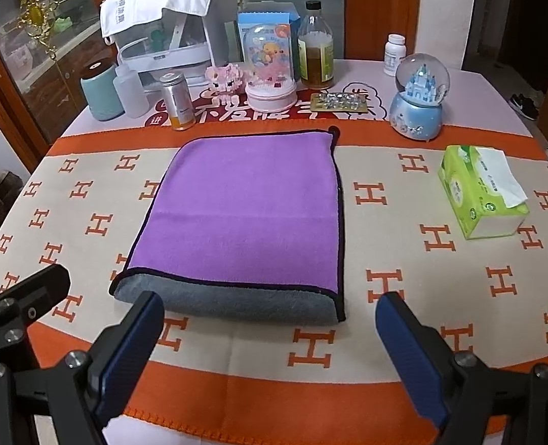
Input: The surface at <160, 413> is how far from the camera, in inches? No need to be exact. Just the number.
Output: 11
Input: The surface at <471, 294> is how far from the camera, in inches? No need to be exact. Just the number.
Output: 13
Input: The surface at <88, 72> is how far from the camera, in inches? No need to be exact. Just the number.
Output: 23
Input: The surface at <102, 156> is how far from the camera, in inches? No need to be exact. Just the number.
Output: 23
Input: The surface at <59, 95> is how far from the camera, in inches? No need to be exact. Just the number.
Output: 37
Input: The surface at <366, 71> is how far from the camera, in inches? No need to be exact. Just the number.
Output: 27
